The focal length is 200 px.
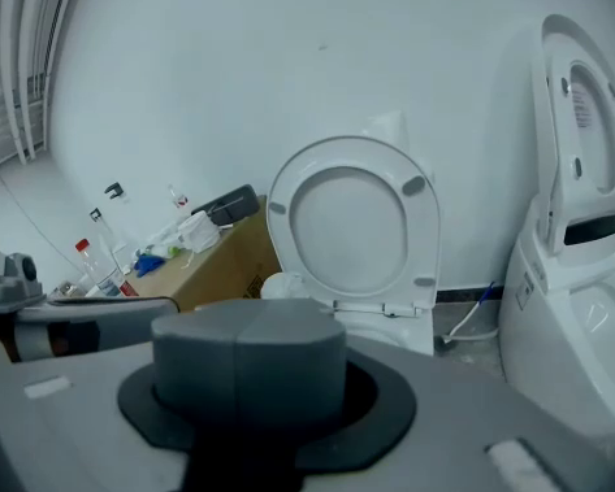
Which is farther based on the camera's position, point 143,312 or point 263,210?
point 263,210

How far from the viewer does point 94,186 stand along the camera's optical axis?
120.3 cm

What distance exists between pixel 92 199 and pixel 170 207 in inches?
64.55

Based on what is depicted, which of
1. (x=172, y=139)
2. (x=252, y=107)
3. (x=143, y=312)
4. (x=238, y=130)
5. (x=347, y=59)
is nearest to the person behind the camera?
(x=143, y=312)

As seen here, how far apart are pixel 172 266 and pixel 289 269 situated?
37.9cm

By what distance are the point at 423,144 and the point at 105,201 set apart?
97.16 inches

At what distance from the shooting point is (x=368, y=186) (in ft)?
1.137

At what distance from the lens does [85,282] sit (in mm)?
1355

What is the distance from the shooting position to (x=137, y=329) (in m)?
0.088

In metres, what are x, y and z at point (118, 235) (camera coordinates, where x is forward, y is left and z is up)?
(1.597, 2.118, 0.094)

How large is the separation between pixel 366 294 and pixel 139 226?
174.4 centimetres

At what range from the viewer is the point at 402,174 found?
12.06 inches

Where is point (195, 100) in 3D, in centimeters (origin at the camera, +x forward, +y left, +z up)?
(56.7, 41.2, 57.4)

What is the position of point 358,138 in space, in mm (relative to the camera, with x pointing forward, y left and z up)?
(302, -89, 176)

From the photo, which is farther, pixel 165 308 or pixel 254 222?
pixel 254 222

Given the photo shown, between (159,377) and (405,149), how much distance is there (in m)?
0.400

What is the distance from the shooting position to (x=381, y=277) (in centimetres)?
43.7

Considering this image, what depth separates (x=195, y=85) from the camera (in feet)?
1.719

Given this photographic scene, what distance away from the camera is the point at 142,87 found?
54.9 centimetres

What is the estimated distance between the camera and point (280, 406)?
5.3 centimetres

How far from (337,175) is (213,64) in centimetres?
62.8

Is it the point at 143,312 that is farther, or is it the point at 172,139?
the point at 172,139

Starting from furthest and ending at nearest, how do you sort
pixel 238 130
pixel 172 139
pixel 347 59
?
1. pixel 172 139
2. pixel 238 130
3. pixel 347 59
